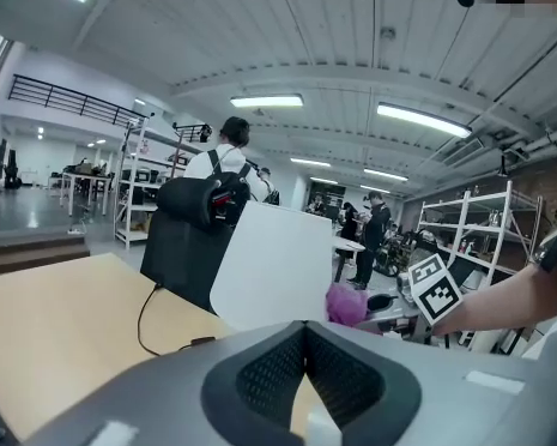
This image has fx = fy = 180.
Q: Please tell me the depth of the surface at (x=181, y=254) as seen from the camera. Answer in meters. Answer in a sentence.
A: As far as I can tell, the surface at (x=181, y=254) is 0.64 metres from the camera.
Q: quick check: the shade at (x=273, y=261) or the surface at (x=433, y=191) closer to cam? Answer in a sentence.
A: Comparing how far the shade at (x=273, y=261) and the surface at (x=433, y=191) are from the camera, the nearer is the shade at (x=273, y=261).
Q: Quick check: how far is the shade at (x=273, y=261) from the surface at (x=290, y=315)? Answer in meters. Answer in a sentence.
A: In the real scene, the shade at (x=273, y=261) and the surface at (x=290, y=315) are separated by 0.07 metres, point to point.
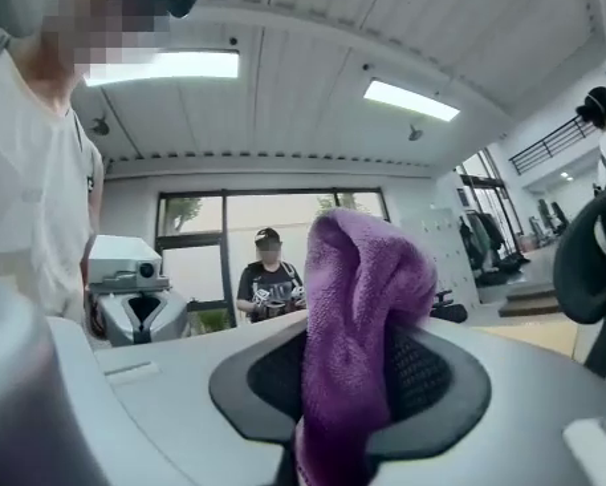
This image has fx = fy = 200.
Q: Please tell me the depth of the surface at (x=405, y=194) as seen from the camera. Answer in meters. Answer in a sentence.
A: As far as I can tell, the surface at (x=405, y=194) is 3.18 metres from the camera.
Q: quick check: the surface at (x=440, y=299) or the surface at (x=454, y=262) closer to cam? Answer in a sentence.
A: Comparing how far the surface at (x=440, y=299) and the surface at (x=454, y=262) are from the camera, the nearer is the surface at (x=440, y=299).
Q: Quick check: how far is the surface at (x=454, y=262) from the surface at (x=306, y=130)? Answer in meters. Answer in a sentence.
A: In the real scene, the surface at (x=454, y=262) and the surface at (x=306, y=130) are separated by 2.83 metres, point to point.
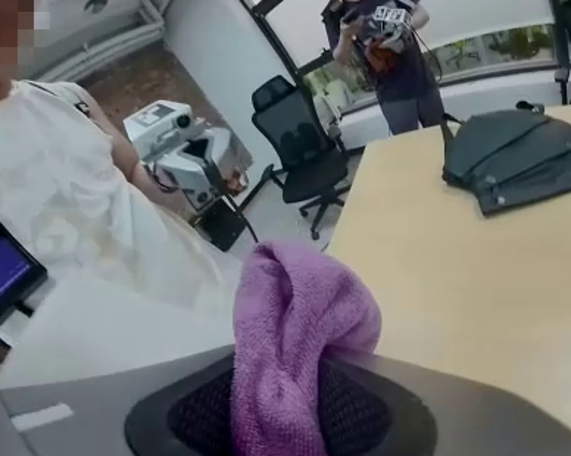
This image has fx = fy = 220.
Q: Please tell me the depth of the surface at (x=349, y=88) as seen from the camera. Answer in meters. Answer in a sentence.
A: As far as I can tell, the surface at (x=349, y=88) is 2.29 metres from the camera.
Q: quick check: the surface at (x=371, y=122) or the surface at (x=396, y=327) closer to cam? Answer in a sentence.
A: Comparing how far the surface at (x=371, y=122) and the surface at (x=396, y=327) are from the camera, the nearer is the surface at (x=396, y=327).
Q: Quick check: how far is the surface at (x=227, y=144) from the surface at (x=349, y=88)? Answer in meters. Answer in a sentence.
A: In the real scene, the surface at (x=227, y=144) and the surface at (x=349, y=88) are separated by 2.68 metres, point to point.
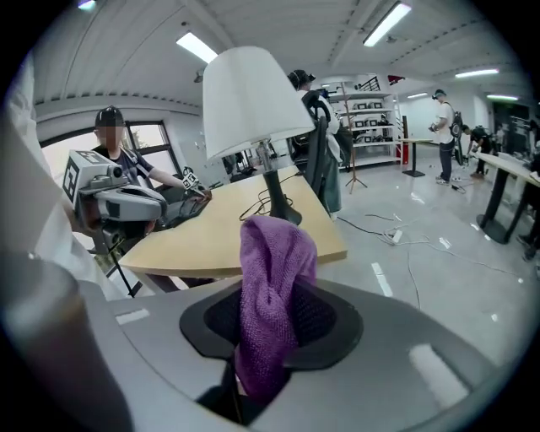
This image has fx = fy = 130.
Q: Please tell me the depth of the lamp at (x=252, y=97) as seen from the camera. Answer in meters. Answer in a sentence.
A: As far as I can tell, the lamp at (x=252, y=97) is 0.13 metres from the camera.
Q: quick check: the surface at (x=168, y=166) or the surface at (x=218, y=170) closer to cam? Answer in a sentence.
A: Comparing how far the surface at (x=168, y=166) and the surface at (x=218, y=170) are from the camera, the nearer is the surface at (x=168, y=166).
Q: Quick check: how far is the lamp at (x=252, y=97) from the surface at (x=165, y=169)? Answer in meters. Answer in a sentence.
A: In the real scene, the lamp at (x=252, y=97) and the surface at (x=165, y=169) are separated by 3.27 metres, point to point.
